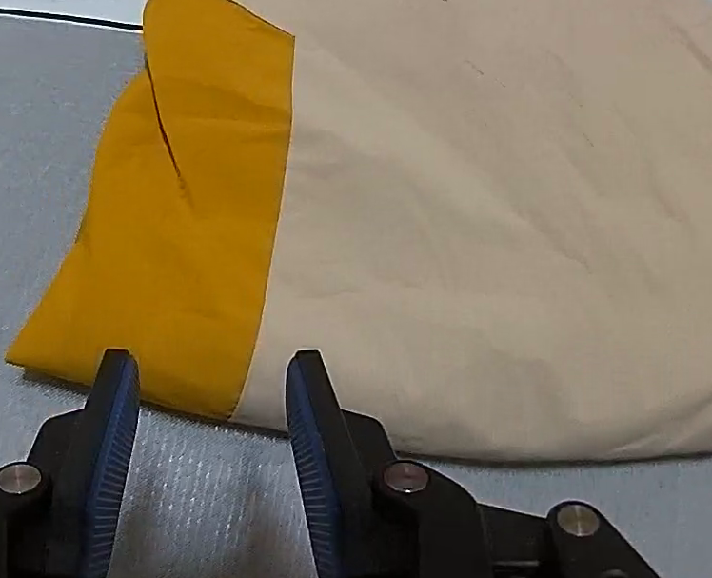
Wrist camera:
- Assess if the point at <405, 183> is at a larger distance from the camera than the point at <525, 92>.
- No.
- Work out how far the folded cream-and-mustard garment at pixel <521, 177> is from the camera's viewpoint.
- Approximately 28.1 centimeters.
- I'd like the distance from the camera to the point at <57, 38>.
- Approximately 27.9 centimeters.
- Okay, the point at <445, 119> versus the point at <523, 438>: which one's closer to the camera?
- The point at <523, 438>.
